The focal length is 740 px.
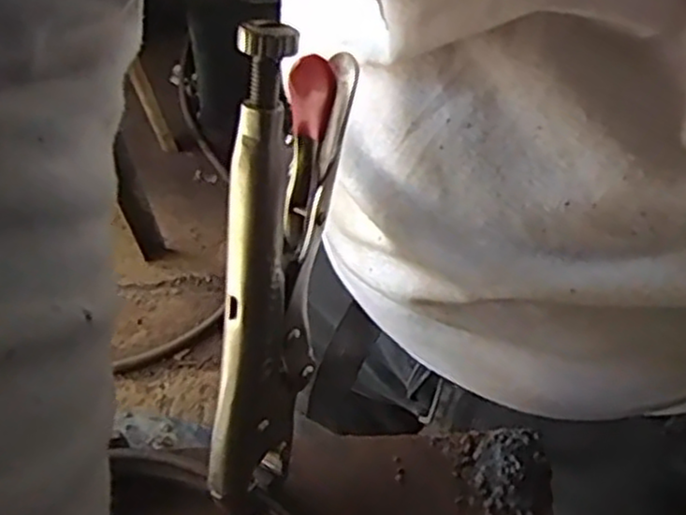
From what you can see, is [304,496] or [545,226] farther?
[304,496]

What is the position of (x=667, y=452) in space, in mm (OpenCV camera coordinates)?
(171, 103, 391)

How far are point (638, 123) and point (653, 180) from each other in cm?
1.6

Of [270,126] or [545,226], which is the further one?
[545,226]

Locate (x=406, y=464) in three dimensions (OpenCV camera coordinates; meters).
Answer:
(0.027, 0.089, 0.315)

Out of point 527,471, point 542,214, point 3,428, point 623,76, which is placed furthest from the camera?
point 527,471

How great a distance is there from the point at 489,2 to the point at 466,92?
0.05 meters

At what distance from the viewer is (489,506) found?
0.30 meters

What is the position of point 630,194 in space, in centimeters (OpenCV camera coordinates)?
(7.9, -1.7, 20.5)

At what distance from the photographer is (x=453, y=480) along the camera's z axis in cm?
31.0

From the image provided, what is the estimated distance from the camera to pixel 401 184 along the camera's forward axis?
25.4cm

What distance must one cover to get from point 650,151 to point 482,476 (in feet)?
0.54

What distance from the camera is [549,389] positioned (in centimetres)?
28.3

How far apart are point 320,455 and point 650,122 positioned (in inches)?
7.67

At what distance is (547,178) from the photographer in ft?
0.71

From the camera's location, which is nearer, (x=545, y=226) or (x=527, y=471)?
(x=545, y=226)

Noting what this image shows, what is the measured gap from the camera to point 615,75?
0.20m

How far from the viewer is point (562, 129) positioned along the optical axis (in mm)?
205

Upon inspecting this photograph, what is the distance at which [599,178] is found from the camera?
0.21 metres

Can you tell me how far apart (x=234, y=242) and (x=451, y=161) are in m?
0.07

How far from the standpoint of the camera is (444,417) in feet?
1.46

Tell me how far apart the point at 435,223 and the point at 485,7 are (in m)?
0.08

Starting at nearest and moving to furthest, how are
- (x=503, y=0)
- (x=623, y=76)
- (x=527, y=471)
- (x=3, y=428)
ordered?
1. (x=3, y=428)
2. (x=503, y=0)
3. (x=623, y=76)
4. (x=527, y=471)
